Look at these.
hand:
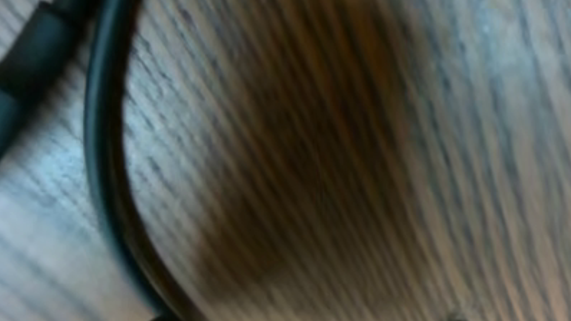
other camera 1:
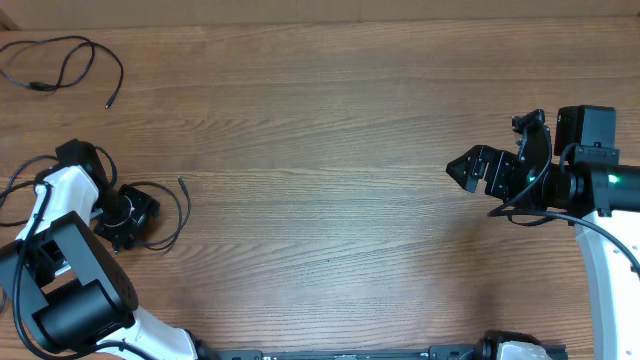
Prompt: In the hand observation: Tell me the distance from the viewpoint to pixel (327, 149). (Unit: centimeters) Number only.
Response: 8.8

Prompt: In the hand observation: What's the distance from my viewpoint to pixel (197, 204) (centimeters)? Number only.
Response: 9.5

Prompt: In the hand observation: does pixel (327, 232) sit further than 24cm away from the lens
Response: no

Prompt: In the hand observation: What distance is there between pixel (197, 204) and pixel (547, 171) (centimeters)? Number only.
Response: 7.0

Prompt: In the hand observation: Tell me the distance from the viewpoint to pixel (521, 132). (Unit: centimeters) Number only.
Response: 8.4

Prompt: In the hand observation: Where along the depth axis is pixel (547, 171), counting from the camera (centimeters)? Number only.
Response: 8.8

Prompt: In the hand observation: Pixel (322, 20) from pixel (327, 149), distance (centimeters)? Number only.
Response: 2.4

